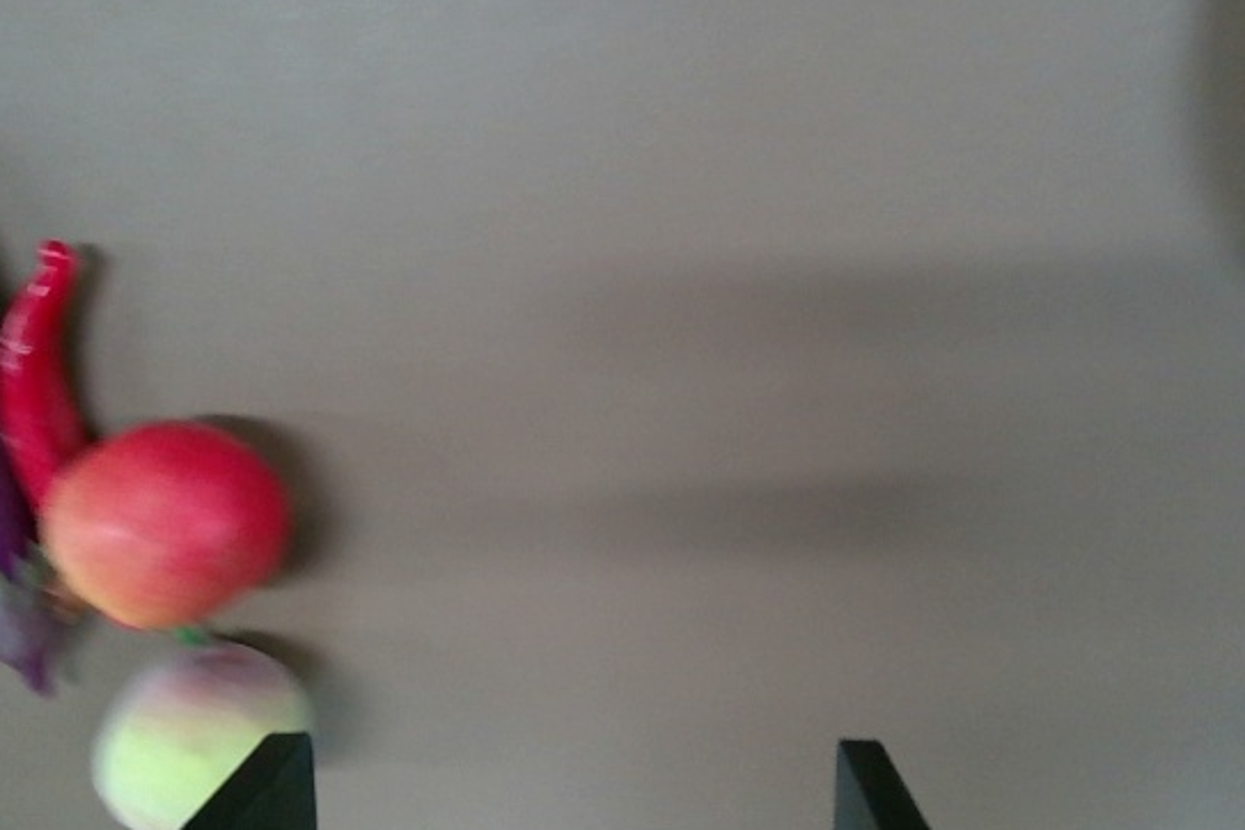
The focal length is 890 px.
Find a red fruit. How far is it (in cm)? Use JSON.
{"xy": [163, 523], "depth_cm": 31.3}
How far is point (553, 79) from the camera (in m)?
0.32
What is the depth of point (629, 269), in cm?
34.3
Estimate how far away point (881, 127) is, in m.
0.33
